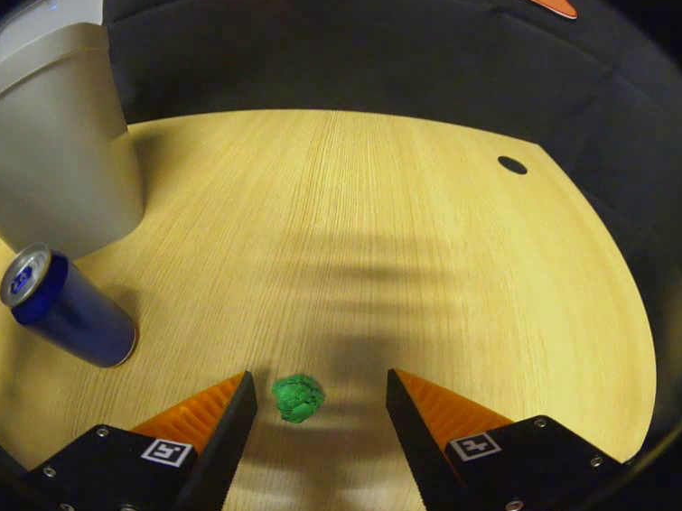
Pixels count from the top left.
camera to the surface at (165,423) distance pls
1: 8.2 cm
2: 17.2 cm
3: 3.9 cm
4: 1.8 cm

1

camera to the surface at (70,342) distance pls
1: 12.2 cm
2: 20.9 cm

1

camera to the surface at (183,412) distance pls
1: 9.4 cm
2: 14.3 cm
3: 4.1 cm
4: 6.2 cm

1

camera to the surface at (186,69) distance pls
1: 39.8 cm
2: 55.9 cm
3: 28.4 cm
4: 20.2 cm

1

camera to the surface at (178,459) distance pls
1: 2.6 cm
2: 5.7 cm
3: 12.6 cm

2

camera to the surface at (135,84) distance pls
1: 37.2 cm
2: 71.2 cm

1

